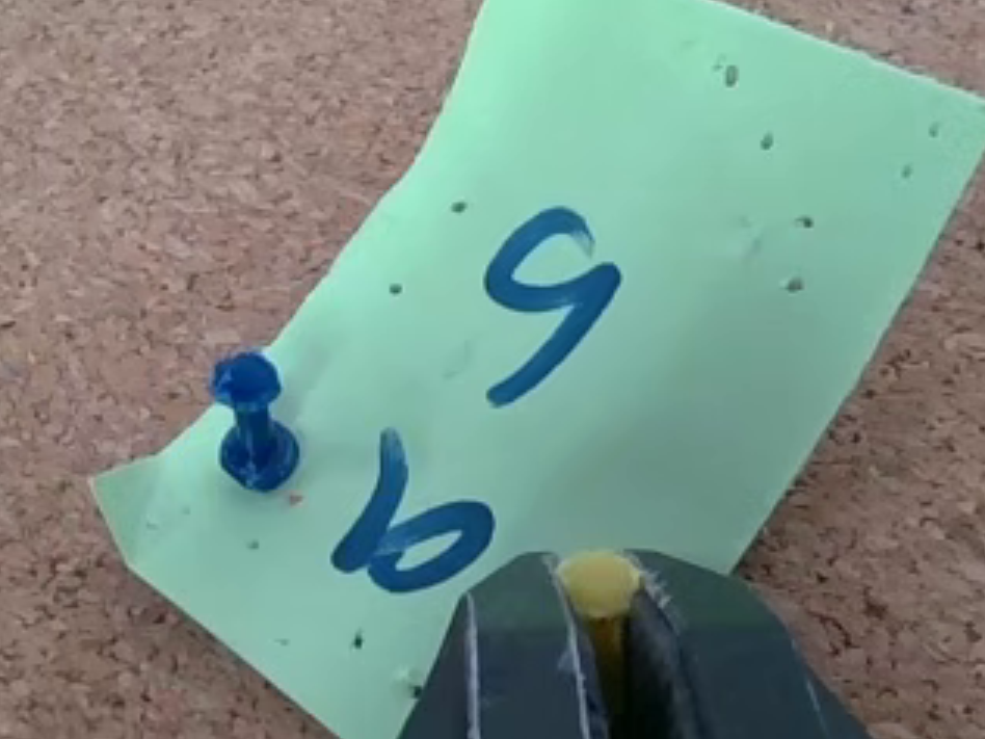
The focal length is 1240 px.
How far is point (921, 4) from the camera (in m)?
0.142
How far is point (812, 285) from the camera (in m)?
0.108
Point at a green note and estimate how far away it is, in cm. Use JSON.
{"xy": [662, 260], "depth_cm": 11.4}
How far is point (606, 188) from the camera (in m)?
0.118
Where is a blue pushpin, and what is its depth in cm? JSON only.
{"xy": [257, 413], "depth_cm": 10.9}
